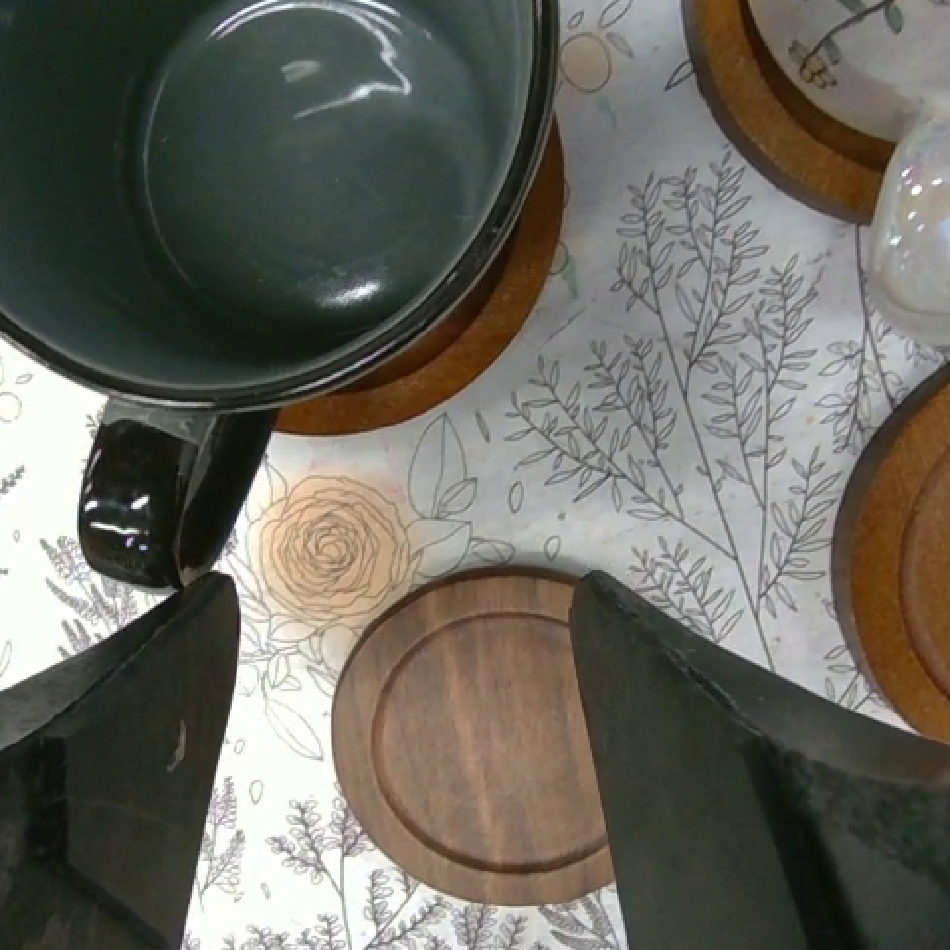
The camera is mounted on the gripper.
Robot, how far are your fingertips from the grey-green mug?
Approx. 4.0 inches
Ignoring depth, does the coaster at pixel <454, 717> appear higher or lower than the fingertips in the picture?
Lower
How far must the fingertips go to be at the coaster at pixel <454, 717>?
Approx. 3.0 inches
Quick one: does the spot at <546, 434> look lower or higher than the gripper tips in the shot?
Higher
